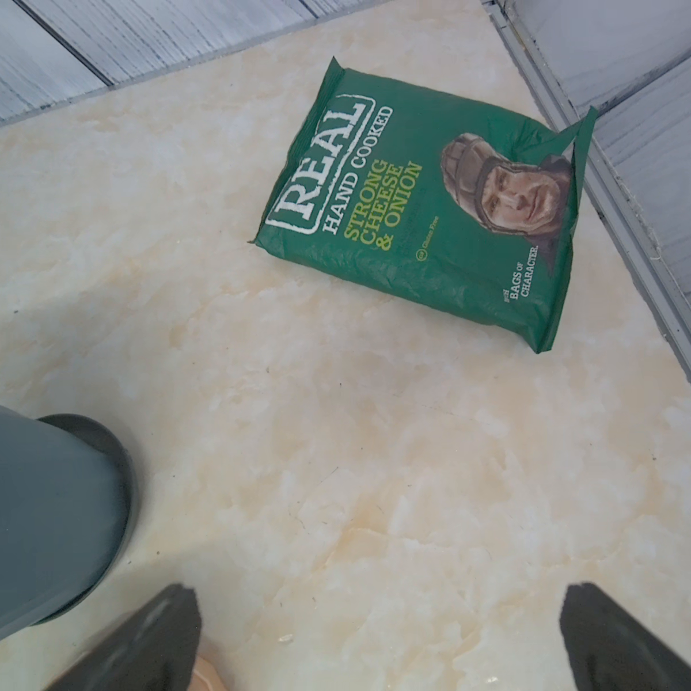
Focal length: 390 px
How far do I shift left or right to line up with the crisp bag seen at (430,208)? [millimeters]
36 millimeters right.
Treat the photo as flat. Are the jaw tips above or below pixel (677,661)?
Above.
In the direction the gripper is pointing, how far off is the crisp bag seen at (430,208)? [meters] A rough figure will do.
0.25 meters.
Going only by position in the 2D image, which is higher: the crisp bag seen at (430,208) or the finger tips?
The crisp bag seen at (430,208).
